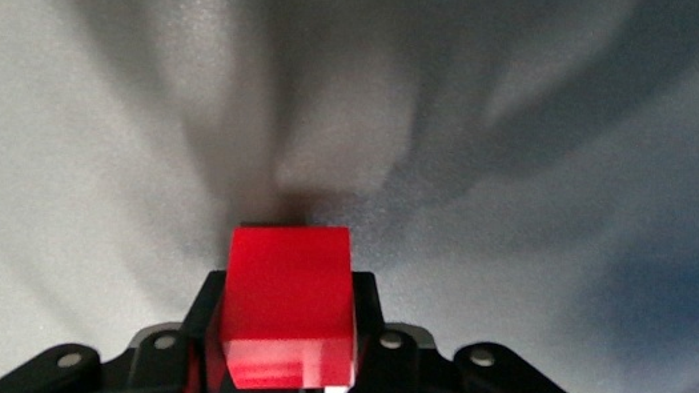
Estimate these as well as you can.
1. Does a 1 centimetre opening suffice to grasp the red cube across its width?
No.
2. Distance of the red cube from the lens, in cm? Number only.
13.0
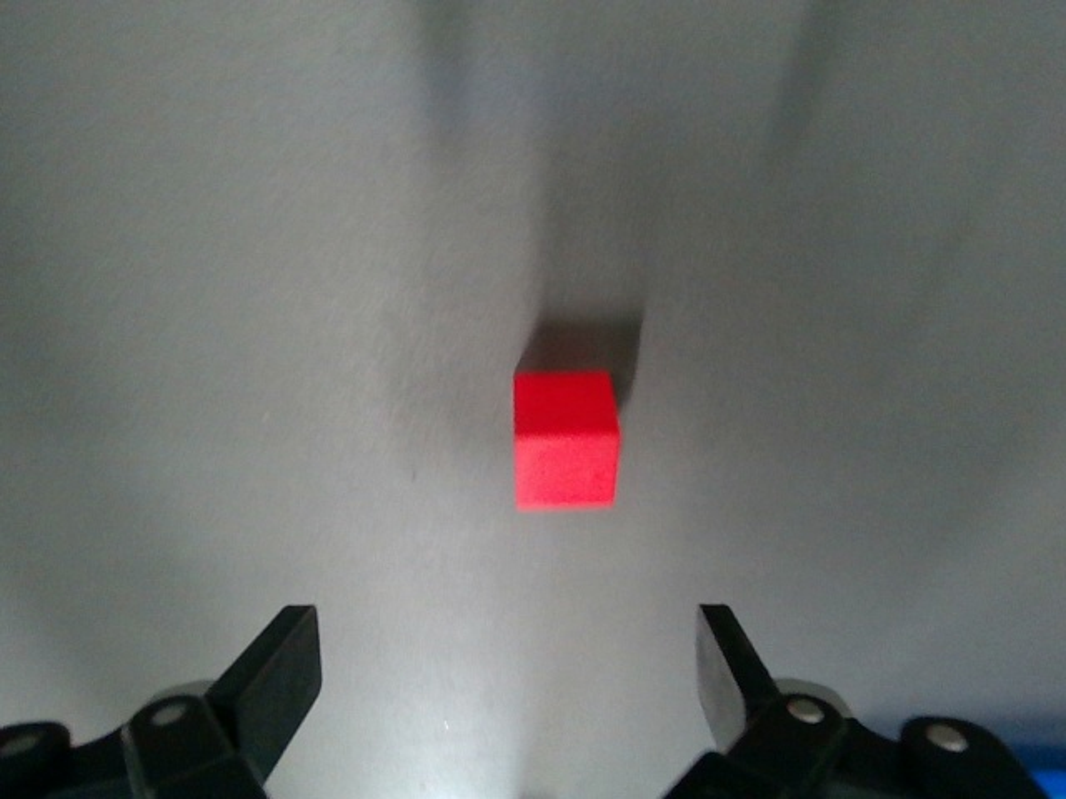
3. Distance of the red cube from the lens, in cm? Number only.
20.5
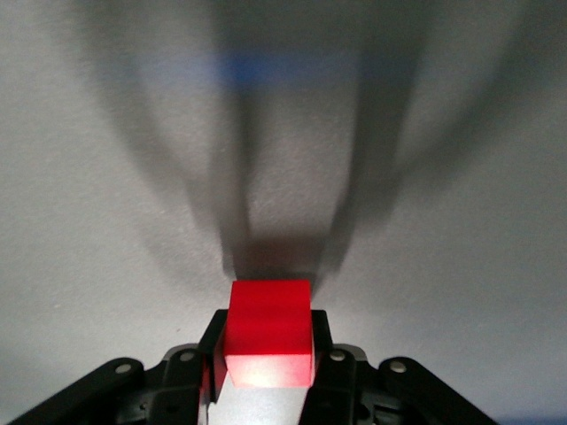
4. Distance of the red cube from the lens, in cm? Number only.
13.3
